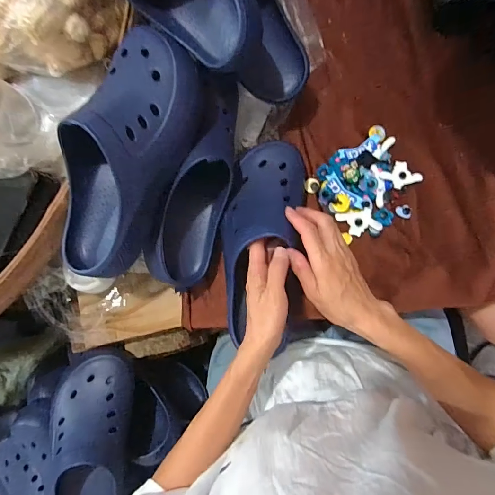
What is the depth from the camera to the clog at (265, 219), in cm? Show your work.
Edge pixels: (266, 142), (238, 346)
Actual size across the view: about 26.8 cm
Size in the image = sqrt((266 - 238)^2 + (346 - 142)^2) = 206 px
Focal length: about 340 px
Distance = focal length * actual size / size in the image = 340 * 26.8 / 206 = 44.2 cm
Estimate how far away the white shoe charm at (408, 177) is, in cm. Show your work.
Edge pixels: (391, 176), (422, 176)
Actual size across the view: about 4.4 cm
Size in the image = 422 - 391 = 31 px
Distance = focal length * actual size / size in the image = 340 * 4.4 / 31 = 48.3 cm
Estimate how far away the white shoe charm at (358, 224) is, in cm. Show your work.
Edge pixels: (334, 215), (382, 229)
Actual size across the view: about 7.0 cm
Size in the image = sqrt((382 - 334)^2 + (229 - 215)^2) = 50 px
Distance = focal length * actual size / size in the image = 340 * 7.0 / 50 = 47.6 cm
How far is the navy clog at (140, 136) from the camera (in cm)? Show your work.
Edge pixels: (172, 40), (65, 264)
Actual size across the view: about 27.3 cm
Size in the image = sqrt((172 - 65)^2 + (264 - 40)^2) = 248 px
Distance = focal length * actual size / size in the image = 340 * 27.3 / 248 = 37.4 cm
